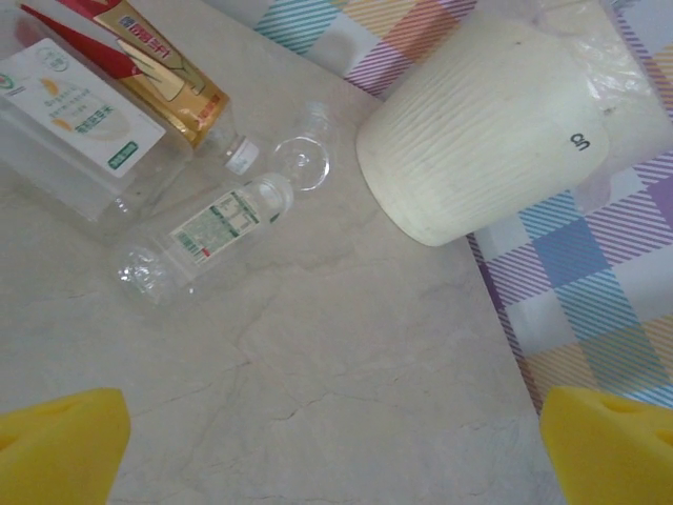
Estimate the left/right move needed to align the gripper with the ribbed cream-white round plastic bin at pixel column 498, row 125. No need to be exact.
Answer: Should be 18 centimetres right.
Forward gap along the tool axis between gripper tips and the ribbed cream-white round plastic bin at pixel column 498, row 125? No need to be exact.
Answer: Approximately 38 centimetres.
